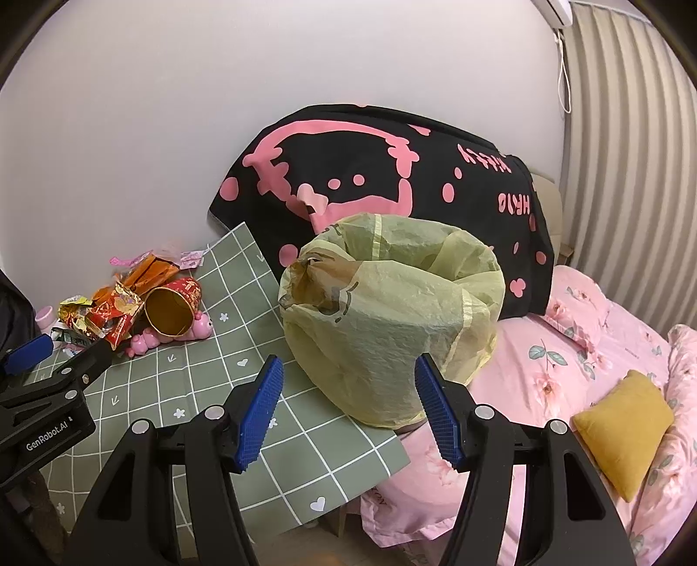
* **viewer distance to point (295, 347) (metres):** 0.30
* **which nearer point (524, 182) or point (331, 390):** point (331, 390)
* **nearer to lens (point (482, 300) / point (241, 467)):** point (241, 467)
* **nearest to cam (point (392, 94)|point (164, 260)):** point (164, 260)
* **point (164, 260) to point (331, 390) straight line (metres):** 0.30
